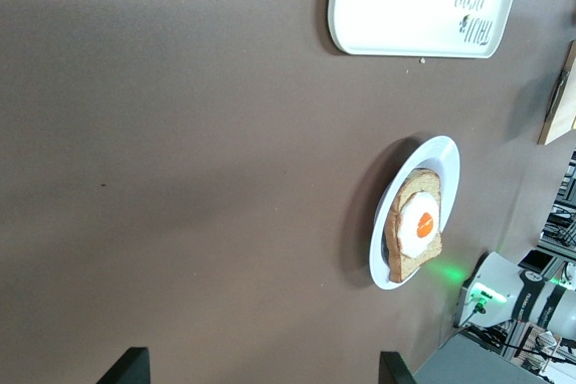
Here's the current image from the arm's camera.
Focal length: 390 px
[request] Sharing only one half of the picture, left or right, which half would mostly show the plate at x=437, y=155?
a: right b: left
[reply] a
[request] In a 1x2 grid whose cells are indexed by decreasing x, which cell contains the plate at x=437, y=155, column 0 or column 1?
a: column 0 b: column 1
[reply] a
